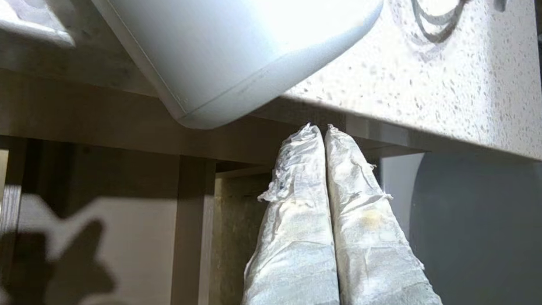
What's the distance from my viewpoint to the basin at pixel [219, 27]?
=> 8.0 cm
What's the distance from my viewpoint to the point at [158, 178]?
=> 73.3 cm
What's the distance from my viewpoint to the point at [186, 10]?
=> 8.1 cm
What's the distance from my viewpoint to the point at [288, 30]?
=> 8.1 cm
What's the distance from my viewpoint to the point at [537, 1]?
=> 55.0 cm
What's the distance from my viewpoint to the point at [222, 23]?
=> 8.0 cm
